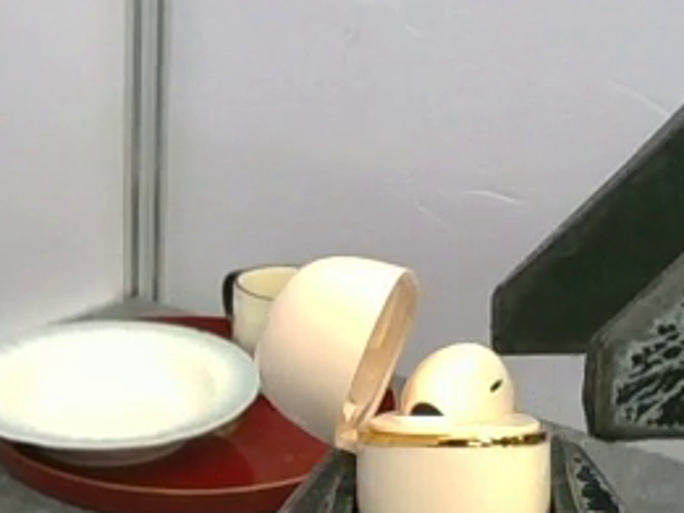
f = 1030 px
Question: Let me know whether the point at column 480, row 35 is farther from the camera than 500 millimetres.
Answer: yes

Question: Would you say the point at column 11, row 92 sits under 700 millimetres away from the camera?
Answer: no

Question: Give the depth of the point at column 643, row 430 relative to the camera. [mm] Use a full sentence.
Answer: The z-distance from the camera to the point at column 643, row 430 is 119 millimetres.

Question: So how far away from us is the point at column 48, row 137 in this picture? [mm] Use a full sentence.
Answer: Seen from the camera, the point at column 48, row 137 lies at a depth of 948 millimetres.

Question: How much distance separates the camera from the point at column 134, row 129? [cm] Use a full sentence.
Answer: Relative to the camera, the point at column 134, row 129 sits at a depth of 102.5 centimetres.

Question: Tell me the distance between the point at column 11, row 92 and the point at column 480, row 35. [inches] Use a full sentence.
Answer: The point at column 11, row 92 and the point at column 480, row 35 sit about 15.4 inches from each other.

